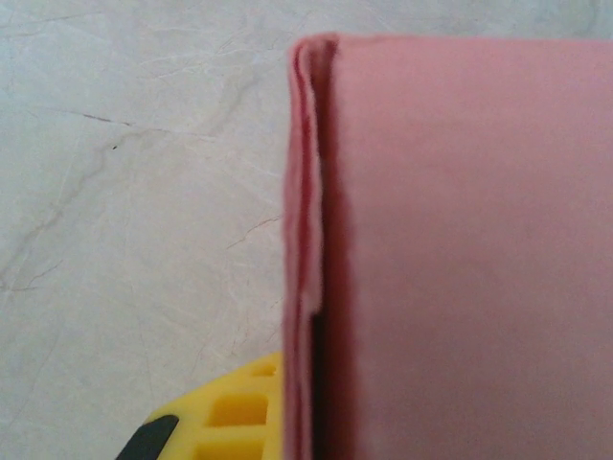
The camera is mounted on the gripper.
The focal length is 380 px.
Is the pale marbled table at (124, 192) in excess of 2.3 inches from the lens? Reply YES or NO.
YES
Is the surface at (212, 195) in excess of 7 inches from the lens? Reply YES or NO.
NO
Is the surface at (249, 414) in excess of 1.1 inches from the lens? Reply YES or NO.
YES
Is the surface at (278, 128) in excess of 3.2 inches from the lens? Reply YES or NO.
YES
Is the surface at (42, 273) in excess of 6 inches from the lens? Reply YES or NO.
NO
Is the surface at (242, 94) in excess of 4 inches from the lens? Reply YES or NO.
YES
